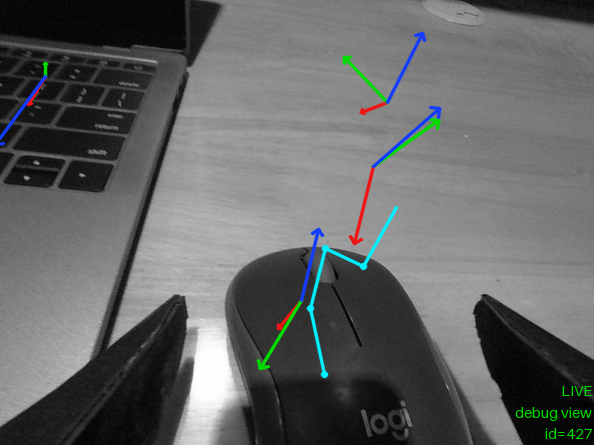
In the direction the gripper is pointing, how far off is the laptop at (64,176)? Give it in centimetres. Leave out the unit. 6.0
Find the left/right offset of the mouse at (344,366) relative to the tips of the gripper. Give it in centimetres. right by 0.4
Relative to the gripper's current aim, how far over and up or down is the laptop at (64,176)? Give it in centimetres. left by 10.1; up by 1.4
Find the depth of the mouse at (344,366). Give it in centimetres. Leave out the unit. 9.0
